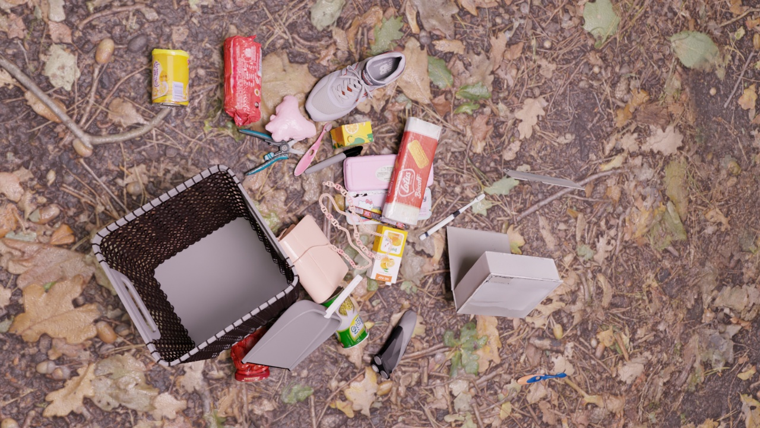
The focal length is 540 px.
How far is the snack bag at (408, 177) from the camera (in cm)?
116.2
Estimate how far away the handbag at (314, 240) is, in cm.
108.4
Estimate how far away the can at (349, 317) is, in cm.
116.4
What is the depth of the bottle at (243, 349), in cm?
110.2
